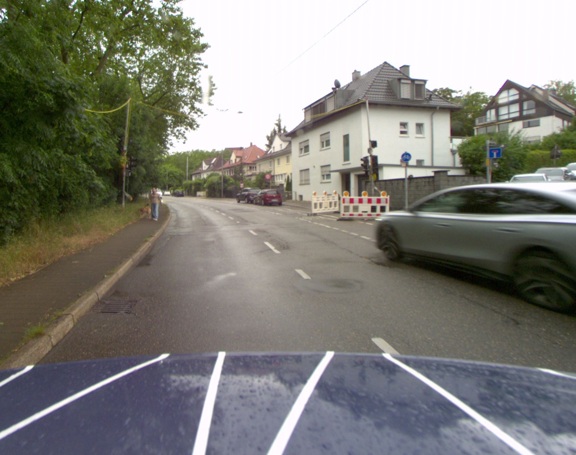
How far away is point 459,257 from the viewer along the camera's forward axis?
221 inches

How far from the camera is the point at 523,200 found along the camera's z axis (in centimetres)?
489

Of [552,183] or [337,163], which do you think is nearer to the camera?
[552,183]

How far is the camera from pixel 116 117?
1477cm

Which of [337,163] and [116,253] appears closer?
[116,253]

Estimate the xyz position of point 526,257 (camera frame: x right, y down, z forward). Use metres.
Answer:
(2.80, 0.32, 4.66)

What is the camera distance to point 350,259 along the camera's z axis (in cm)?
791

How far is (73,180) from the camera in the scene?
9.74 metres

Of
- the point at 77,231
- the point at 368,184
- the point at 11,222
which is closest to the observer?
the point at 11,222

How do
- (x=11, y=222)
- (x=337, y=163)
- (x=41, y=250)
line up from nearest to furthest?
(x=41, y=250), (x=11, y=222), (x=337, y=163)

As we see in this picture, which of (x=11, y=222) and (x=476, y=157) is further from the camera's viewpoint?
(x=476, y=157)

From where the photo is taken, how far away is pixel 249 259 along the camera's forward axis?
780cm

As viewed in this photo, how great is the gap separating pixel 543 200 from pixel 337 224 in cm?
995

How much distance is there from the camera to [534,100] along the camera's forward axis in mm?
57719

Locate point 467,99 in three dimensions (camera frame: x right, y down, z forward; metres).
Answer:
(39.26, -29.52, 79.93)

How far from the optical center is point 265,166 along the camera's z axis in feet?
198

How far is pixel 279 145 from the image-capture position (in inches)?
2187

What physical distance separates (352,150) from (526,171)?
11.3 metres

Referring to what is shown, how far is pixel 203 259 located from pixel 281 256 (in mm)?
1929

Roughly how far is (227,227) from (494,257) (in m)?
9.98

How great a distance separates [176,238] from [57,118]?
20.7ft

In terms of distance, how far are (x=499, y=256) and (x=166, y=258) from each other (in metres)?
6.28

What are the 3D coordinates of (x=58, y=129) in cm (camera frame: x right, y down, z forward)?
(-471, -198, 561)
